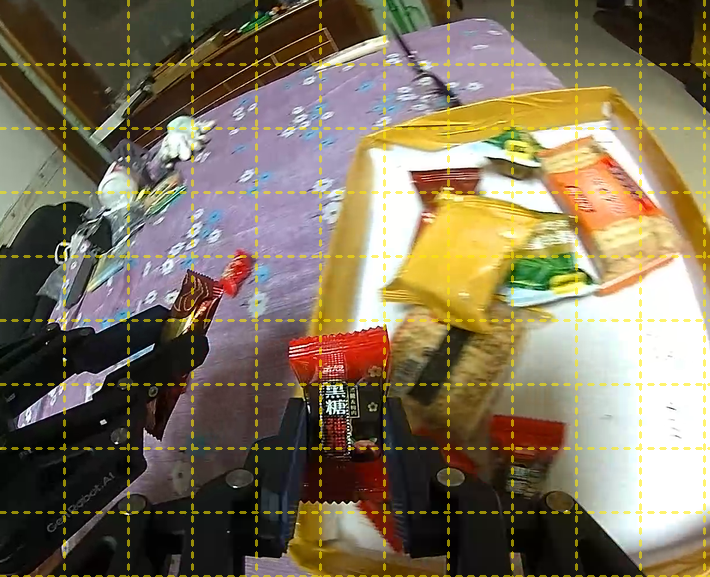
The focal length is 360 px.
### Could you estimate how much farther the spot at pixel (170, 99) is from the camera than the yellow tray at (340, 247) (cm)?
86.7 cm

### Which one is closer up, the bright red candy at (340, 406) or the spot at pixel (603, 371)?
the bright red candy at (340, 406)

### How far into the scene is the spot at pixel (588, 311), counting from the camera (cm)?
17.1 cm

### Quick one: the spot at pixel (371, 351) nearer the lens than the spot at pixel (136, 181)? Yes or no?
yes

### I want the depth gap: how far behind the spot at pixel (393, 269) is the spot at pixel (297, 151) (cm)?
17.4 cm

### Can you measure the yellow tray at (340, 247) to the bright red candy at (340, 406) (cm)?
14.4 cm

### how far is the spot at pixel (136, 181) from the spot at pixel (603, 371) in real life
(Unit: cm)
77.2 cm

